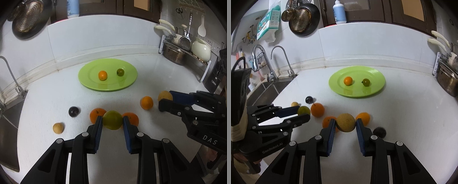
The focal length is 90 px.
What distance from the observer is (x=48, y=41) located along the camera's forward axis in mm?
257

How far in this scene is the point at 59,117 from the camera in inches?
7.73

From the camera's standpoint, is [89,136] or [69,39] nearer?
[89,136]

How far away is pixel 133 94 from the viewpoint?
10.08 inches

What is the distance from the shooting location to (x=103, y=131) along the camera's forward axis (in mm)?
178

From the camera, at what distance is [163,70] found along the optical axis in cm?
37.2

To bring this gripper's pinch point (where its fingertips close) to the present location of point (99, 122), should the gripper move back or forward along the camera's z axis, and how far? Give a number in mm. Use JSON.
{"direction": "back", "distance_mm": 27}

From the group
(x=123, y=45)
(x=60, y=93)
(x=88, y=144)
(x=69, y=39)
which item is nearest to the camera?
(x=88, y=144)

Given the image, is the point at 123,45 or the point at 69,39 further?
the point at 123,45

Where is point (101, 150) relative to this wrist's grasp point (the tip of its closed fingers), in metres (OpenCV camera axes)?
(-0.022, 0.074, 0.018)

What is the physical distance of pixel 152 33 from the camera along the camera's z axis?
1.442 ft

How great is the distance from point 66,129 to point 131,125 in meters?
0.161

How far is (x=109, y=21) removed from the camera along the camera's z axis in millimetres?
315

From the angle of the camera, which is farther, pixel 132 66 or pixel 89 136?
pixel 132 66

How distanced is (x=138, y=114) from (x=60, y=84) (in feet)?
0.971

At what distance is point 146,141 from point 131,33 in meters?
0.534

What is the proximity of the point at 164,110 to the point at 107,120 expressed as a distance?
84mm

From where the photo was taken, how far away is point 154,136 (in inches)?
6.47

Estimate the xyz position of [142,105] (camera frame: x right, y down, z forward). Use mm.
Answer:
(75, 24, 208)

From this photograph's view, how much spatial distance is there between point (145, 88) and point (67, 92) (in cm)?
26.0

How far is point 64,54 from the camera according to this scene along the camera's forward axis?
345 mm

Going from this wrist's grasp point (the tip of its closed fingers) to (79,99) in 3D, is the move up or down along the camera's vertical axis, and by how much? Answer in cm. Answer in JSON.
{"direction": "up", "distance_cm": 2.3}

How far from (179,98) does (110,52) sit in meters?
0.420

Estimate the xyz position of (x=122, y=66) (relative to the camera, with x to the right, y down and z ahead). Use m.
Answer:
(0.043, -0.126, 0.352)

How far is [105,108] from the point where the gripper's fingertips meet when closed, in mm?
91

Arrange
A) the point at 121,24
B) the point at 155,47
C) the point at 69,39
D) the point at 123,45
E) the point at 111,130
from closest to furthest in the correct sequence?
the point at 111,130
the point at 69,39
the point at 121,24
the point at 123,45
the point at 155,47

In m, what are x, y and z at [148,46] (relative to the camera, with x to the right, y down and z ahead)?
(0.253, -0.352, 0.507)
